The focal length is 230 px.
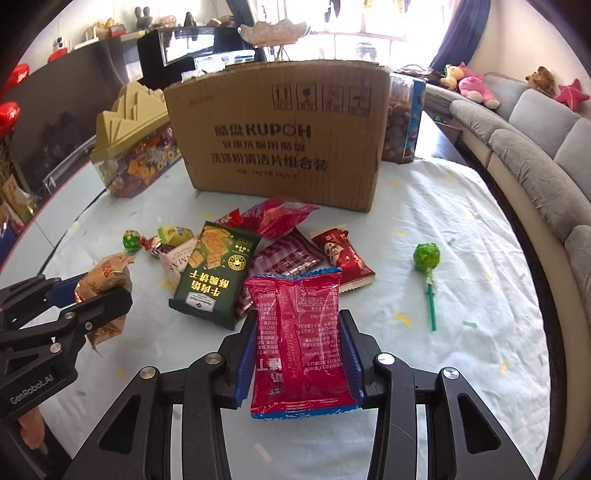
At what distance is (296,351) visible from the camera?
0.095 m

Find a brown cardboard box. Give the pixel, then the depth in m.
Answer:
[281, 137], 0.191 m

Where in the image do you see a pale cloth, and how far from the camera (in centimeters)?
(462, 222), 22.3 centimeters

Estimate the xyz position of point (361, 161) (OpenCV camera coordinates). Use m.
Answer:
(0.056, -0.083, 0.187)

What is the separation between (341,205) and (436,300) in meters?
0.135

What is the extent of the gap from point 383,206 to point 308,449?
242mm

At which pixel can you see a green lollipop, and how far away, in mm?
(427, 259), 169 mm

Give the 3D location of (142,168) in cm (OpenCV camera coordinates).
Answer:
(-25.9, -14.2, 29.2)

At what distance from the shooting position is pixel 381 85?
0.420 feet

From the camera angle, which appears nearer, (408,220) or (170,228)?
(170,228)

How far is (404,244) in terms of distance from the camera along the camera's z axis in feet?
0.668

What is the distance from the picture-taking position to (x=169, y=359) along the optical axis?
14.1 cm

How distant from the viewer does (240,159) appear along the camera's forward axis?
0.225m

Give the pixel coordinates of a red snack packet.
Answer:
[299, 340]

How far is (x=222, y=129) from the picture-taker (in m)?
0.198

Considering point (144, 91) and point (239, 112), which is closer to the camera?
point (239, 112)

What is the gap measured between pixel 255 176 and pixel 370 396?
0.764 feet

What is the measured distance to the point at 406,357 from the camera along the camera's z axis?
5.32 inches

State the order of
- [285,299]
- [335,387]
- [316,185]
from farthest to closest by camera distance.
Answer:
1. [316,185]
2. [285,299]
3. [335,387]

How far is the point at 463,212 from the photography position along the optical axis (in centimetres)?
23.4

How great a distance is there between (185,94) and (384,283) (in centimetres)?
26.5

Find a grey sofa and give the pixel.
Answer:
(547, 155)

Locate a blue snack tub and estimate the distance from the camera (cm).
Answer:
(403, 118), 25.8 cm
